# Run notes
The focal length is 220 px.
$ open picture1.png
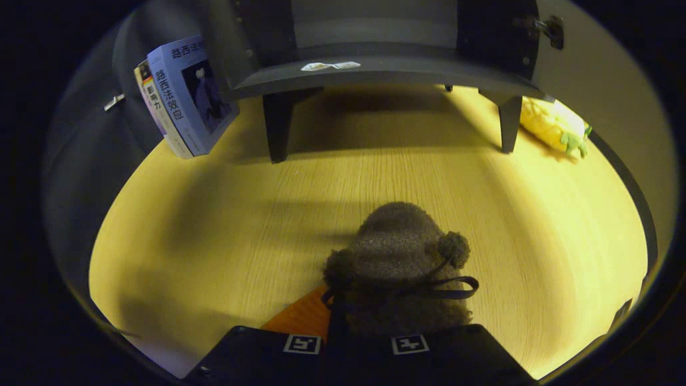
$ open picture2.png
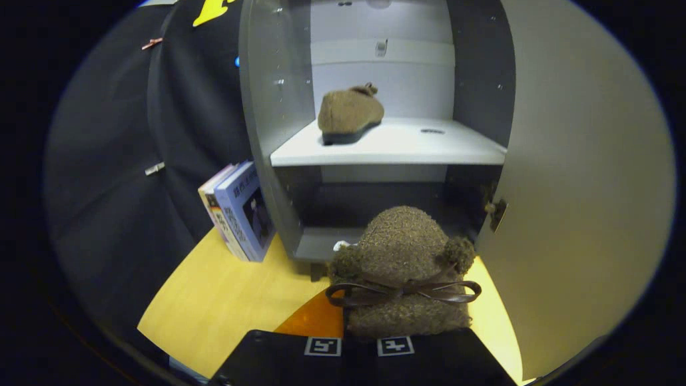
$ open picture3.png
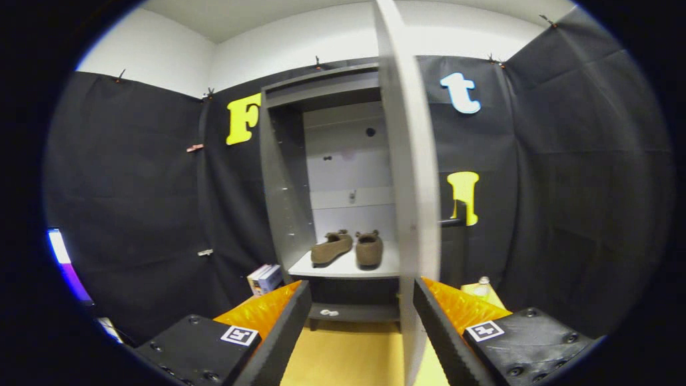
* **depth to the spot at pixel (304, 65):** 37 inches
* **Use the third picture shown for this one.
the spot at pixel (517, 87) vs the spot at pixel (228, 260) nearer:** the spot at pixel (517, 87)
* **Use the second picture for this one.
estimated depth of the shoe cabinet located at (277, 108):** 11 inches
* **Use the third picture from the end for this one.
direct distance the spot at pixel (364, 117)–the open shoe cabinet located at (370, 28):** 9 inches
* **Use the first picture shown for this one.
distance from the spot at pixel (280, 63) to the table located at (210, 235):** 10 inches
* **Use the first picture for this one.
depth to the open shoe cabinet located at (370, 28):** 12 inches
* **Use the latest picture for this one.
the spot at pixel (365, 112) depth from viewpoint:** 30 inches
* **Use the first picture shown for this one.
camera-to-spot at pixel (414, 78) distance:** 6 inches
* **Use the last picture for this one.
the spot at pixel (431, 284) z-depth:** 5 inches
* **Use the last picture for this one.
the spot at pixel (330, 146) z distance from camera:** 32 inches
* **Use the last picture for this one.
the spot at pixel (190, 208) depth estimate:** 38 inches
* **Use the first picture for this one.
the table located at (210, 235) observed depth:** 8 inches
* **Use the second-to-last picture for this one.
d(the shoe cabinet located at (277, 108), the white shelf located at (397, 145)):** 7 inches
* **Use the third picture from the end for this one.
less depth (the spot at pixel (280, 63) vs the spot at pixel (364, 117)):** the spot at pixel (280, 63)
